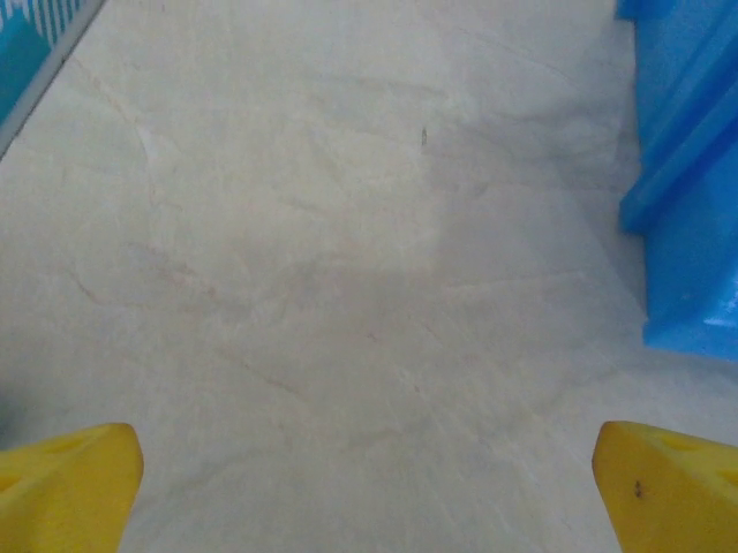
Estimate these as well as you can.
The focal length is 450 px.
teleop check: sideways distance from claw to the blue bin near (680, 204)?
Best guess: 11.3 cm to the right.

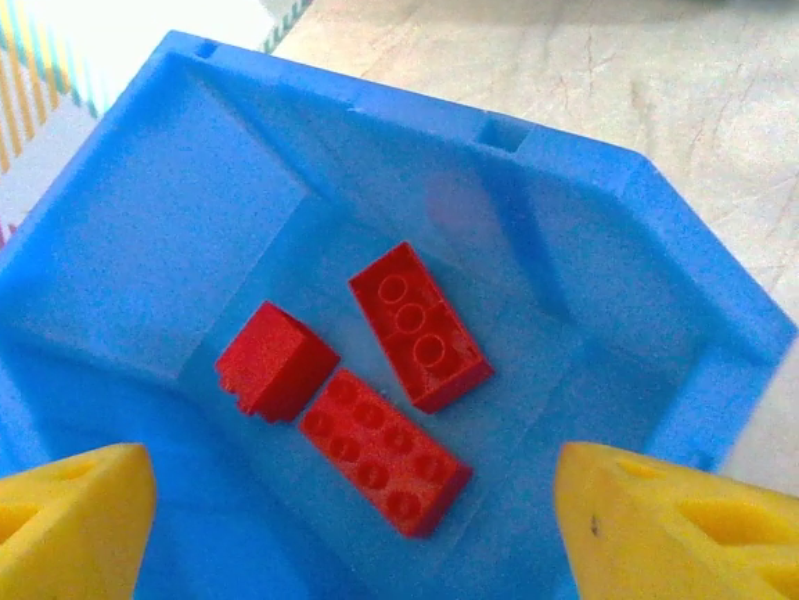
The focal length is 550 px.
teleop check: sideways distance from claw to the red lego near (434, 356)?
Best guess: 3.3 cm to the right.

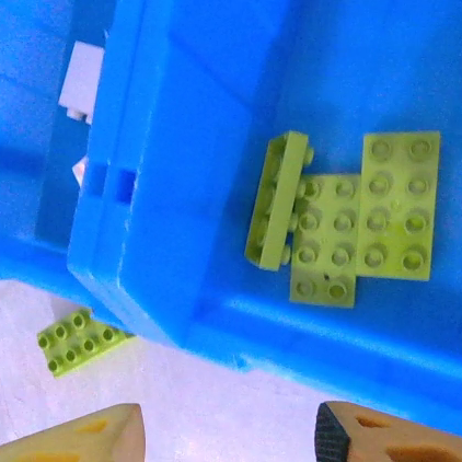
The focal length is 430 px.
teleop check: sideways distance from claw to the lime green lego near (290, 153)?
Best guess: 2.9 cm to the right.

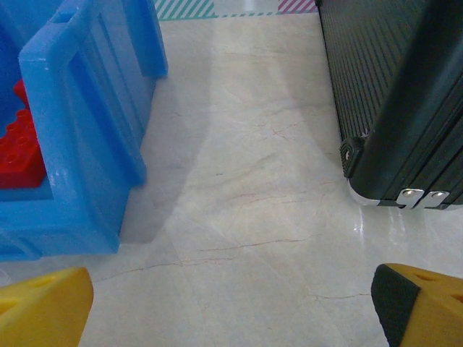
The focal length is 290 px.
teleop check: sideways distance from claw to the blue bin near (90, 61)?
Best guess: 6.6 cm to the left.

